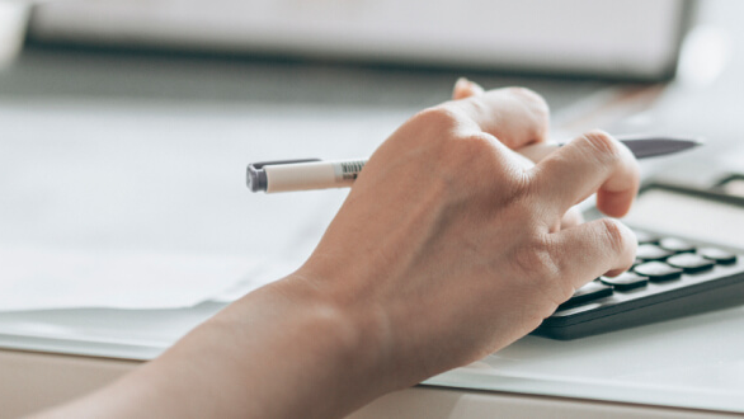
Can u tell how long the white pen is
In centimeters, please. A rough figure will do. approx. 13 cm
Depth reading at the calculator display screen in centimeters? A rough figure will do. approx. 47 cm
